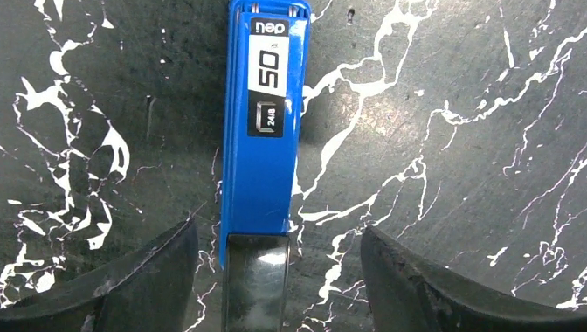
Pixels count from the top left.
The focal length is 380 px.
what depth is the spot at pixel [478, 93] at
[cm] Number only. 18.0
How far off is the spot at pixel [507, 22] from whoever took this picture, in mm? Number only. 165
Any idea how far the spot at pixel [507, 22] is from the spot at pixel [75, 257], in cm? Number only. 24.9
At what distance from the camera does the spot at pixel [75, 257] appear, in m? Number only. 0.210
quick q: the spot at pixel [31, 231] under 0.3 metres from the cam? yes
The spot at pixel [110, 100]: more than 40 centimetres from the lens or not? no
